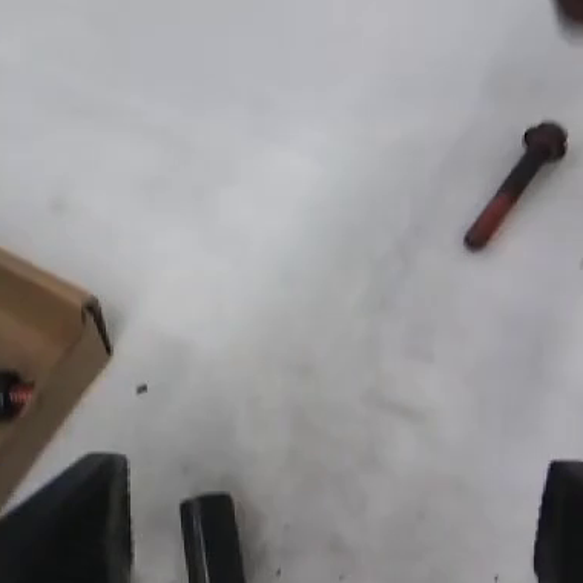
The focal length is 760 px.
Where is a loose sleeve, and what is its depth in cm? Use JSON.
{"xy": [212, 551], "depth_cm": 23.2}
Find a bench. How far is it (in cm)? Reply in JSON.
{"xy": [373, 361], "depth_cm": 28.7}
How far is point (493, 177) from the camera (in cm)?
33.4
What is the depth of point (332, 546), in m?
0.254
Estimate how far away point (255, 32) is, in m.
0.369
